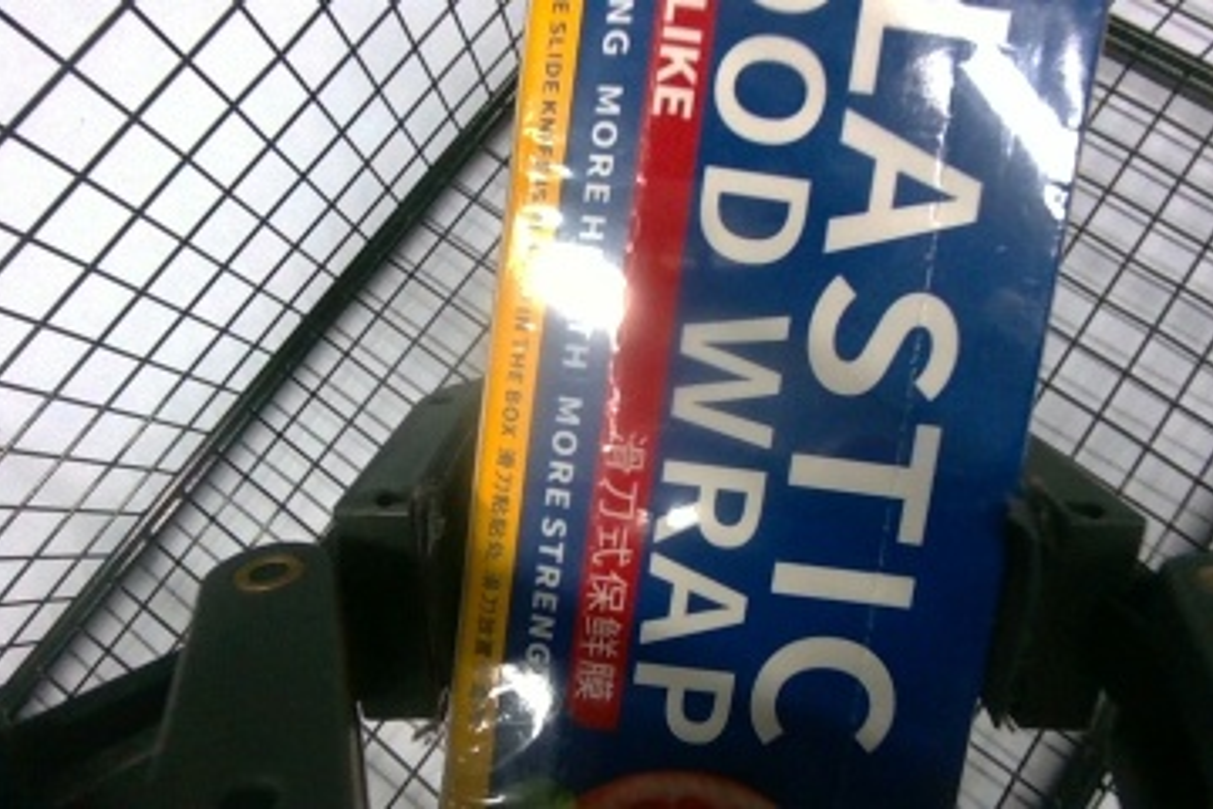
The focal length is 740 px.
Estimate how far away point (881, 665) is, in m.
0.064
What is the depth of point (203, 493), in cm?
18.2
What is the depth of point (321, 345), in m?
0.187
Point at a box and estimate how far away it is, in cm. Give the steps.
Position in the image: (793, 160)
Edge pixels: (491, 370), (1027, 431)
Apparent size = sqrt((1027 - 491)^2 + (431 - 370)^2) = 539 px
True size ≈ 4.7 cm
Distance from the camera = focal length * true size / apparent size = 740 * 4.7 / 539 = 6.5 cm
